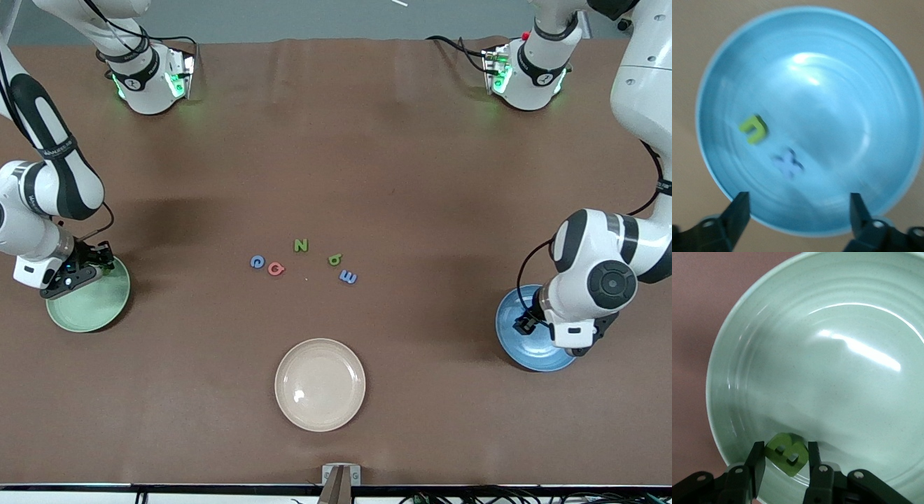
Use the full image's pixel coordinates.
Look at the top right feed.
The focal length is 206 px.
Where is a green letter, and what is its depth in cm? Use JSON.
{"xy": [761, 129], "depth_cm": 19.8}
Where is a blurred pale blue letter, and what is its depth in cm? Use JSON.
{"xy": [788, 163], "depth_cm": 20.4}
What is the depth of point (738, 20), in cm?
19.1
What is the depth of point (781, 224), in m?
0.200
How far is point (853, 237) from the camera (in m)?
0.218
